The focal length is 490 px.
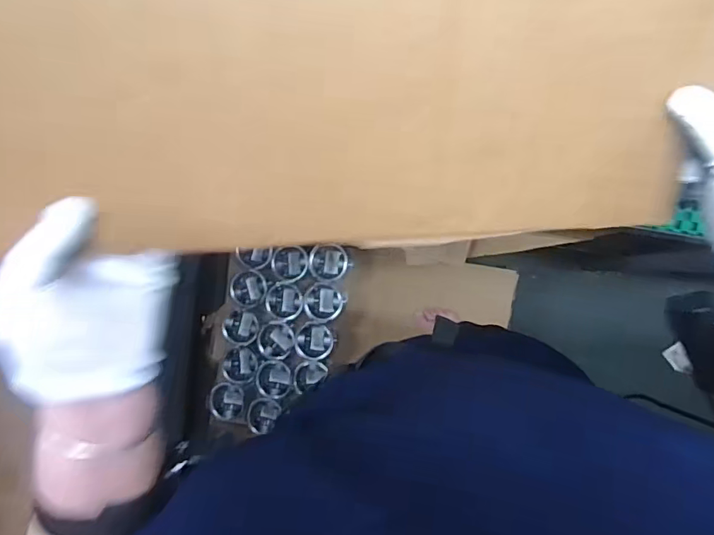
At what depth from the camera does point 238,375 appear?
1408mm

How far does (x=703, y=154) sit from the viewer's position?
11.36 inches

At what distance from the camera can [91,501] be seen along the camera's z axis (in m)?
0.308

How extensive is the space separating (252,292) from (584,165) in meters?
1.189

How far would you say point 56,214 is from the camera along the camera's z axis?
275 millimetres

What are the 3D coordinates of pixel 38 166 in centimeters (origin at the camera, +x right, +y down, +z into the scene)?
(-29.8, -9.5, 46.3)

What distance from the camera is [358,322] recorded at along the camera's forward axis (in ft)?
4.664

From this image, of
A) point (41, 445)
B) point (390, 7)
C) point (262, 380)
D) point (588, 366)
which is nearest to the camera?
point (390, 7)

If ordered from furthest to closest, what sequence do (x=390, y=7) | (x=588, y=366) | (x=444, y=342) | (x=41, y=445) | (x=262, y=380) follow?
(x=262, y=380) > (x=588, y=366) > (x=444, y=342) > (x=41, y=445) > (x=390, y=7)

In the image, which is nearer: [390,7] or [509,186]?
[390,7]

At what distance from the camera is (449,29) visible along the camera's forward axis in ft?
0.883

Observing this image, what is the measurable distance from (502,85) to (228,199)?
18.0cm

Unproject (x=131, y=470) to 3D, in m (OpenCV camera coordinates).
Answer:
(-0.144, 0.130, 0.316)

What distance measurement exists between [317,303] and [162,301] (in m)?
1.058

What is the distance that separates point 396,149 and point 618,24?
14.1cm

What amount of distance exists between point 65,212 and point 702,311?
420 mm

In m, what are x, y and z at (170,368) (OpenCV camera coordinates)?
(-0.538, 0.292, 1.423)

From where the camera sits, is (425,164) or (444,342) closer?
(425,164)

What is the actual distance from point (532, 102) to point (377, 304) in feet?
3.743

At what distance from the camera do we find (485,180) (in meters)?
0.315

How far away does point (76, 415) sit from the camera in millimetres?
297

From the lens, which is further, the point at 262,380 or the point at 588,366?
the point at 262,380

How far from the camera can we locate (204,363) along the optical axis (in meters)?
1.507
